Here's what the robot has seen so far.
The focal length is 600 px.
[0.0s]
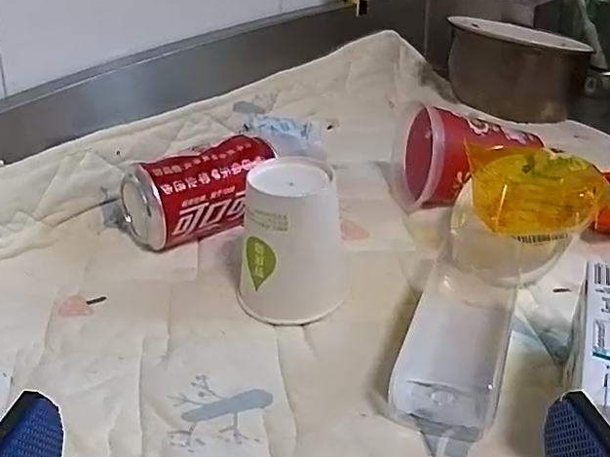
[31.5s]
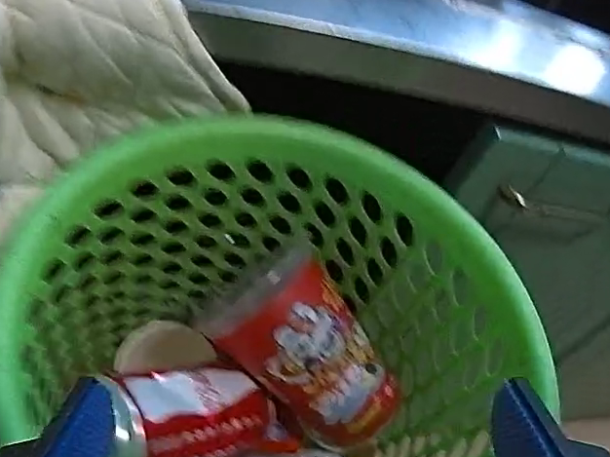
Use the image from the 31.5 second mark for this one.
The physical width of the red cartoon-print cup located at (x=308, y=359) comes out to 7 cm.
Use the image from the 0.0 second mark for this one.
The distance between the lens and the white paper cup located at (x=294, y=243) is 34 cm.
